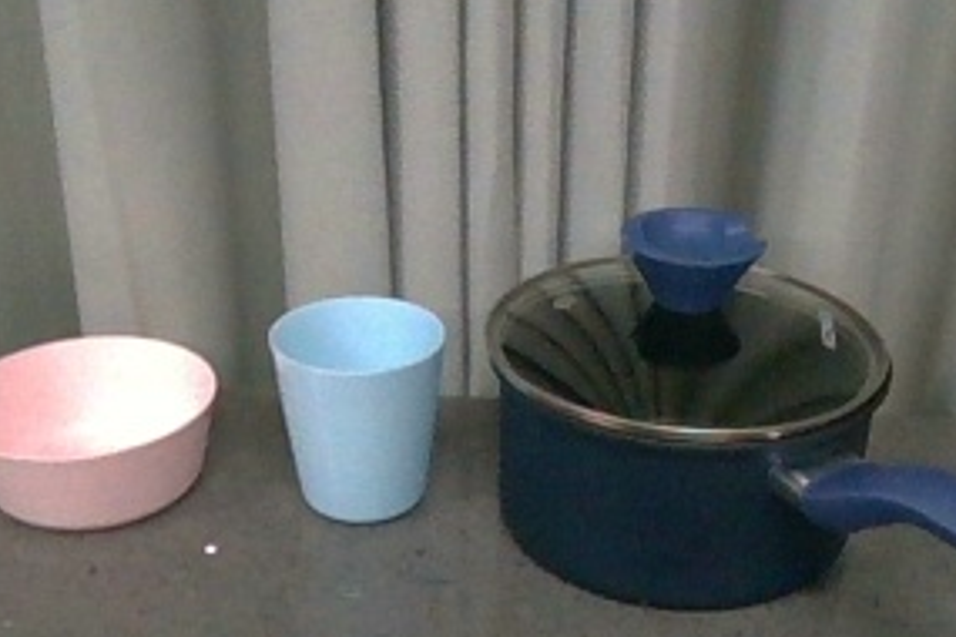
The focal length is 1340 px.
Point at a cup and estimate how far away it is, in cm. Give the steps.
Position in the image: (357, 477)
Edge pixels: (357, 296), (357, 521)
Size in pixels = 521 - 296 = 225 px
Physical size: about 10.8 cm
Depth = focal length * physical size / size in pixels = 1340 * 10.8 / 225 = 64.3 cm
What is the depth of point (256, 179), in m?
0.691
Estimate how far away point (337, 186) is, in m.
0.646
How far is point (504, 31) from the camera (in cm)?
59.9
